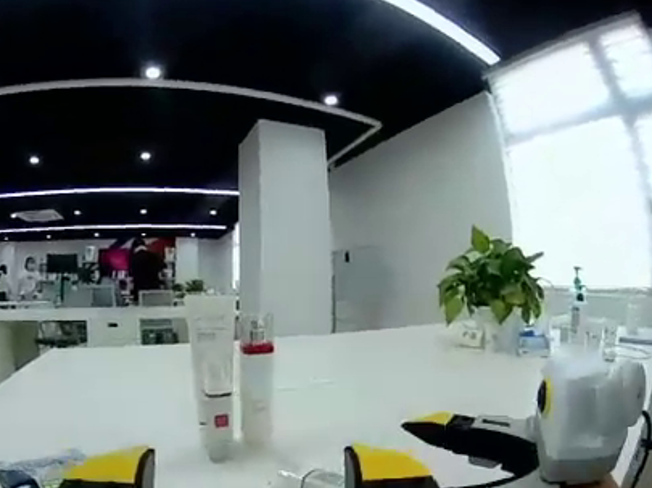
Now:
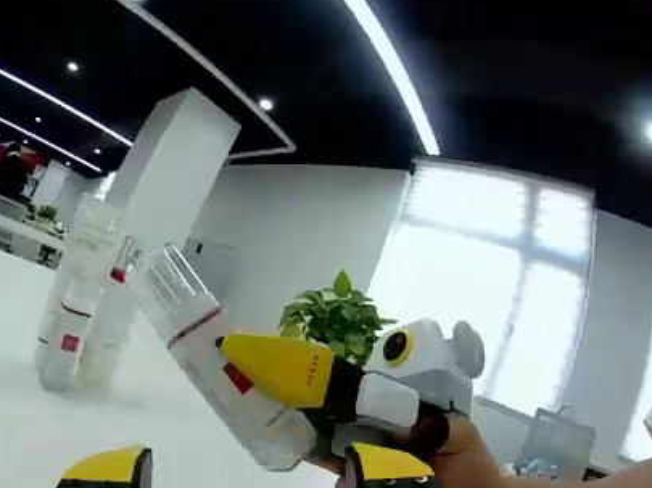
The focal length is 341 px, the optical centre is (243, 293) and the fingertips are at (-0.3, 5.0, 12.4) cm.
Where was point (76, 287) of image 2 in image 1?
[211, 375]
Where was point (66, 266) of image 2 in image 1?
[197, 360]
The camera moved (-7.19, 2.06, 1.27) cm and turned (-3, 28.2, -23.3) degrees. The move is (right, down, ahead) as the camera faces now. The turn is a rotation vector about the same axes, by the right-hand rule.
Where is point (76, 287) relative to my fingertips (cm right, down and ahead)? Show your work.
Match in image 1: (211, 375)
Lens distortion: too large to triangulate
Estimated depth ≈ 28.7 cm
Right of the camera ≈ -15.4 cm
Down from the camera ≈ -0.5 cm
Offset = (right, down, depth) - fingertips = (-15.4, -0.5, 28.7) - (-0.3, 5.0, 12.4) = (-15.1, -5.5, 16.3) cm
Between the fingers? no
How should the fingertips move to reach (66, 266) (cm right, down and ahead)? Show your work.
Match in image 1: (197, 360)
Lens distortion: too large to triangulate
Estimated depth ≈ 29.1 cm
Right of the camera ≈ -16.7 cm
Down from the camera ≈ -2.5 cm
Offset = (right, down, depth) - fingertips = (-16.7, -2.5, 29.1) - (-0.3, 5.0, 12.4) = (-16.4, -7.5, 16.7) cm
Between the fingers? no
